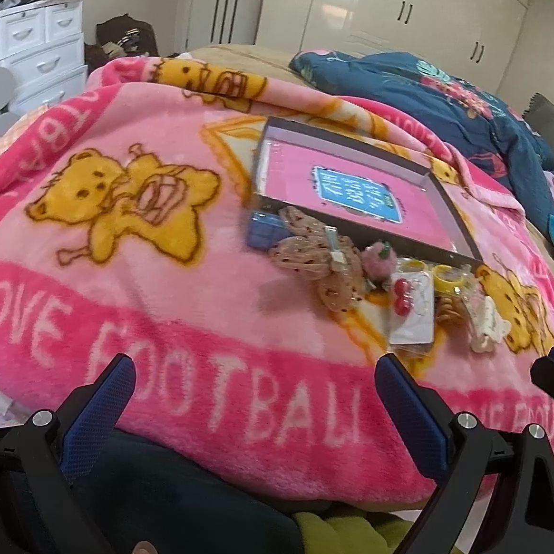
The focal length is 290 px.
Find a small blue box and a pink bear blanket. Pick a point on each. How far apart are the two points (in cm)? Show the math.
Small blue box: at (267, 228), depth ≈ 25.7 cm
Pink bear blanket: at (99, 239), depth ≈ 24.6 cm
Difference in the image plane ≈ 15.7 cm
Depth difference = 25.7 - 24.6 = 1.1 cm
Distance = √(difference in the image plane² + depth difference²) = √(15.7² + 1.1²) = 15.7 cm
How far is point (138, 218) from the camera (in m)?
0.257
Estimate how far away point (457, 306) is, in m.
0.247
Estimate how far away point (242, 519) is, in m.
0.146
